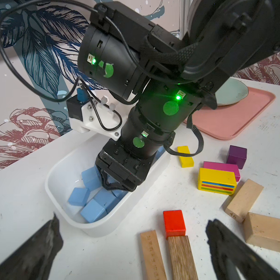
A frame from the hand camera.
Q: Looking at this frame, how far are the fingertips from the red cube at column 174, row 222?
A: The gap between the jaw tips and the red cube at column 174, row 222 is about 6.6 in.
